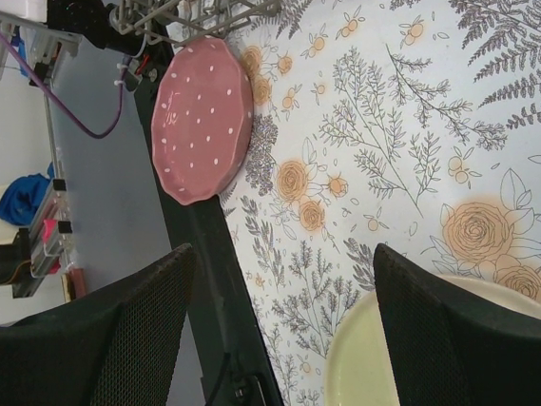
**What's the straight-line gap from fingertip to the pink speckled plate at [202, 114]? (in millimeters) Roughly is fine. Answer in JSON.**
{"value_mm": 341}

**Hey, is the cream plate at [360, 397] within 500 millimetres of your fingertips right now? Answer in JSON.**
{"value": true}

